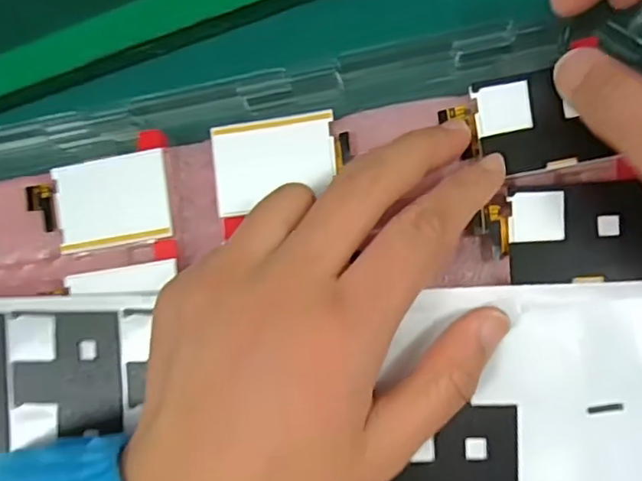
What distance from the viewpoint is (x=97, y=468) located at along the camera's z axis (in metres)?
0.181

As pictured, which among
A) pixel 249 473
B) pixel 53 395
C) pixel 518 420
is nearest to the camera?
pixel 249 473

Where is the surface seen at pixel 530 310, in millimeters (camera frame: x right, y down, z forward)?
(71, 25, 207)

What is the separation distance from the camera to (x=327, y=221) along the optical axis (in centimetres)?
19.1

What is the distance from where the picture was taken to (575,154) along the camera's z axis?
221mm

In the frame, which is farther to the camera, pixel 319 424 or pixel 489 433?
pixel 489 433

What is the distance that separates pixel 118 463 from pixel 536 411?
0.459ft

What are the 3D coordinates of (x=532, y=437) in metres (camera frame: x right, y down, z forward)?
(0.072, 0.068, 0.202)

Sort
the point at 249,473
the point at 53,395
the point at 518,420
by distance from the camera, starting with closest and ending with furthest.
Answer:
the point at 249,473
the point at 518,420
the point at 53,395

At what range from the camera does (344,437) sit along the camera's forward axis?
17.3 centimetres

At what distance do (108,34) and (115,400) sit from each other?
150 millimetres

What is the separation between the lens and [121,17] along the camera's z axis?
10.32 inches

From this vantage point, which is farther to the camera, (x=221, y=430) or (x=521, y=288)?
(x=521, y=288)

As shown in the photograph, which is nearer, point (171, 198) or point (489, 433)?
point (489, 433)

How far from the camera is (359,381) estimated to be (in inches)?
6.91

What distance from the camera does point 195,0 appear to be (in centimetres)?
25.8

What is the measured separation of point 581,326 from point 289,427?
0.105 m

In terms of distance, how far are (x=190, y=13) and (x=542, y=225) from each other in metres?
0.161

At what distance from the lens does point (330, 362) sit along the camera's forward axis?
0.567 feet

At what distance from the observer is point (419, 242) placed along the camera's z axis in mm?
185

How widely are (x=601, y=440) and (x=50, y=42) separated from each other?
264mm

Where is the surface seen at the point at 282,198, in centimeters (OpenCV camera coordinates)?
(-1.3, -1.3, 20.6)

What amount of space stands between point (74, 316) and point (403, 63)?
6.44 inches
